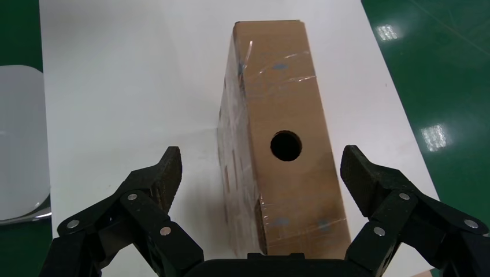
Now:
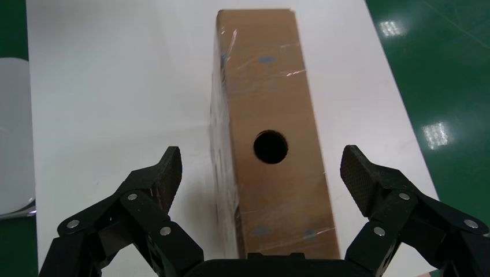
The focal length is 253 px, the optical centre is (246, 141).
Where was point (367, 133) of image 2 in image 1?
[369, 134]
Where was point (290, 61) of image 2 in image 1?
[302, 68]
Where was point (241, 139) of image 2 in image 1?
[260, 139]
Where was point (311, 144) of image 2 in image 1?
[323, 143]
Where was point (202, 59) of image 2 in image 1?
[208, 65]
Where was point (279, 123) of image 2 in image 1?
[293, 124]
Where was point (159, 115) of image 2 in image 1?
[168, 119]
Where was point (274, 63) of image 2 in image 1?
[287, 69]
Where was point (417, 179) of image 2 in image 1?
[417, 179]
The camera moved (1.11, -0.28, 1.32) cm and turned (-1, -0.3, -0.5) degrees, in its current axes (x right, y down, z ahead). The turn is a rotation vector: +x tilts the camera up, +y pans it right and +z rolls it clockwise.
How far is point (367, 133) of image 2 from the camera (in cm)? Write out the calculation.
In image 1: (369, 134)
Lens distortion: small
Without the rotation = (369, 134) rotated by (1, 0.3, 0.5) degrees = (371, 131)
Shift in x = 371 − 367 = 4 px, too small to triangulate
Depth by eye ≈ 40.3 cm
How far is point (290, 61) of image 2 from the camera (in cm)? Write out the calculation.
In image 1: (302, 68)
Lens distortion: small
Without the rotation = (302, 68) rotated by (1, 0.3, 0.5) degrees = (304, 64)
Shift in x = 304 − 290 = 14 px
Pixels from centre = 304 − 246 = 58 px
Depth = (focal length × move right − pixels from centre × move ahead) / shift = (253 × 1.11 − 58 × 1.32) / 14 = (280.83 − 76.56) / 14 = 204.27 / 14 = 14.6 cm
